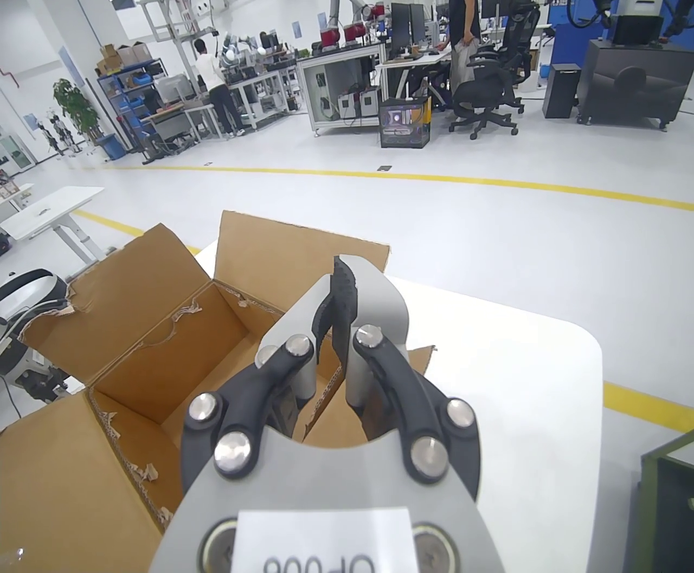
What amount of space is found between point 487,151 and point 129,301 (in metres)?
2.976

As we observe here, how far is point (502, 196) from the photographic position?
6.077 feet

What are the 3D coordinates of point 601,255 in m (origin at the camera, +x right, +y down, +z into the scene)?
(1.412, -0.098, 1.282)

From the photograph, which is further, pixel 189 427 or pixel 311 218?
pixel 311 218

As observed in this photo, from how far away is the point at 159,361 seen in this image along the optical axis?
1.345 feet

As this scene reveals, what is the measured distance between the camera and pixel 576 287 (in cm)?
117.7

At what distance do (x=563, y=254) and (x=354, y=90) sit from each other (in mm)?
3125

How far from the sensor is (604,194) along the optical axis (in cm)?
163.7

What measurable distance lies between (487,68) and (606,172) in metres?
1.350

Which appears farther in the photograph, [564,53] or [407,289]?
[564,53]

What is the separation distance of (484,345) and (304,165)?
300.6cm

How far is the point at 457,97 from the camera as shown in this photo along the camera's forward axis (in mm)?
2485

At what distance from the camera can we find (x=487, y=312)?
1.598ft

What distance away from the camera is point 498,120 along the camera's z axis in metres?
2.587

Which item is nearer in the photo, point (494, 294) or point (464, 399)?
point (464, 399)

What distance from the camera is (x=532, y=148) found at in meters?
2.315

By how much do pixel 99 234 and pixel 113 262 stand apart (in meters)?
3.262

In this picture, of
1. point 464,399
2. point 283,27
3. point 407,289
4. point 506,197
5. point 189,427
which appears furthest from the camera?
point 283,27

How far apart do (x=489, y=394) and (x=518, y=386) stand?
0.158 feet

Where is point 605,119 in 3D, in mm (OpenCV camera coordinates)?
(2667, -1534, 2286)

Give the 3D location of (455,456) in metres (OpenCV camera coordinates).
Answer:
(0.029, 0.045, 0.061)

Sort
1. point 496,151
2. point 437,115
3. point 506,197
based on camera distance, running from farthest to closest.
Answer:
point 437,115
point 496,151
point 506,197

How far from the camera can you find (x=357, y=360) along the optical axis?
0.276ft
